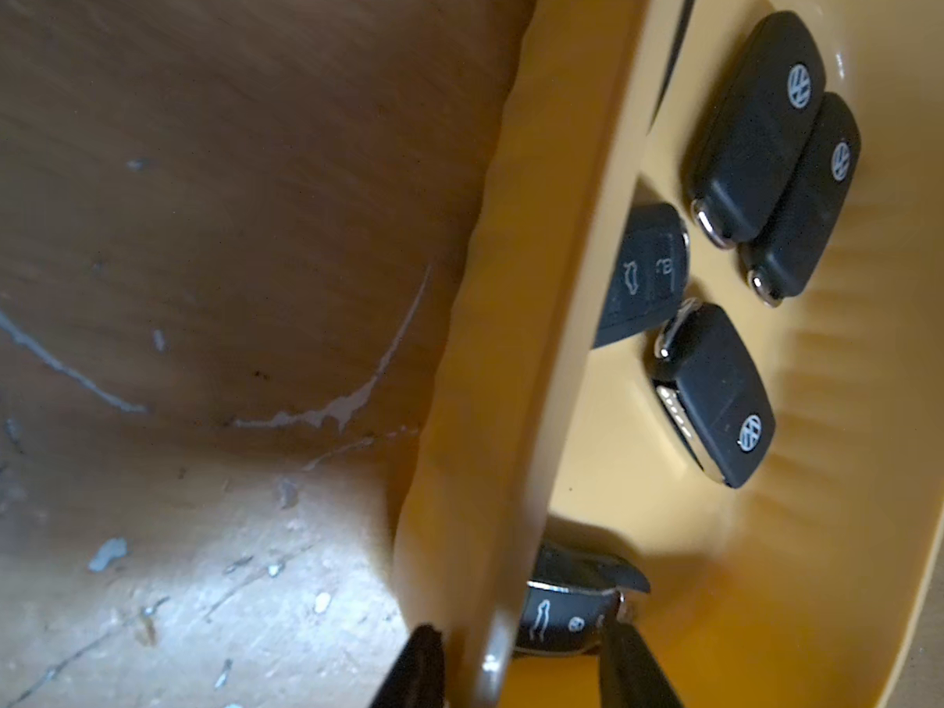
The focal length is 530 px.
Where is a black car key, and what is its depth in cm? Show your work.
Location: (738, 174)
Opposite edges: (708, 236), (807, 29)
Apparent size = √((807 - 708)² + (236 - 29)²) = 229 px
Physical size ≈ 6.8 cm
Depth = focal length · physical size / apparent size = 530 · 6.8 / 229 = 15.7 cm
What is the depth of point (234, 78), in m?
0.10
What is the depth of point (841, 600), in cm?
17.5
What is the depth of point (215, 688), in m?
0.12
